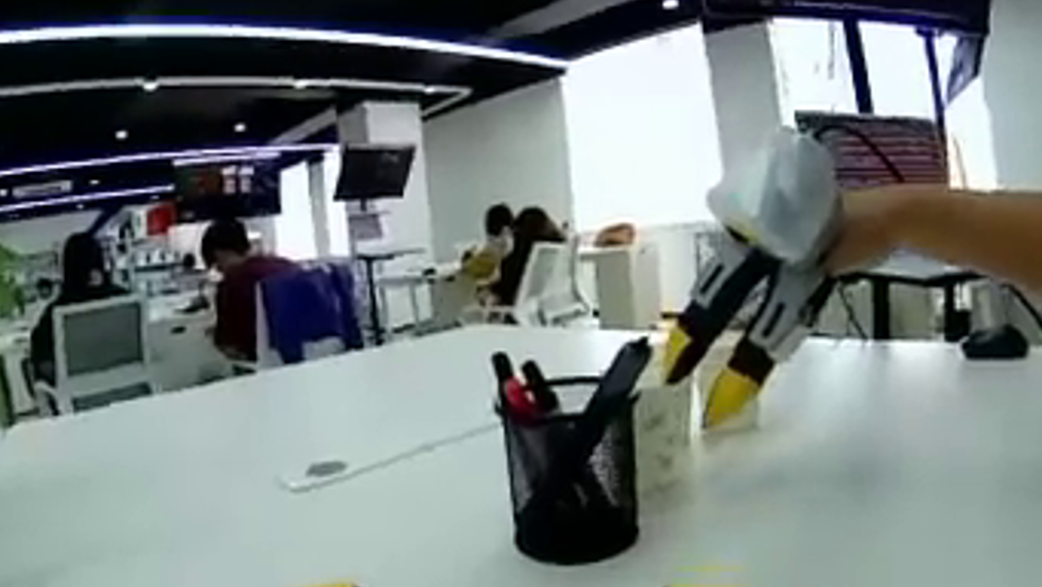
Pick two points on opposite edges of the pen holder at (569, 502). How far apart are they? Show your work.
Actual size ≈ 7.3 cm
Edges: (511, 474), (633, 469)
Apparent size = √((633 - 511)² + (474 - 469)²) = 122 px
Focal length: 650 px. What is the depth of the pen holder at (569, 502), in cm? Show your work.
Depth = focal length · actual size / apparent size = 650 · 7.3 / 122 = 38.9 cm
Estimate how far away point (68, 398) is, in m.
2.22
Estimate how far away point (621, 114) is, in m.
5.23
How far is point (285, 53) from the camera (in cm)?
493.9
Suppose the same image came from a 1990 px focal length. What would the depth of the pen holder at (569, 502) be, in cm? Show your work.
Depth = focal length · actual size / apparent size = 1990 · 7.3 / 122 = 119.1 cm
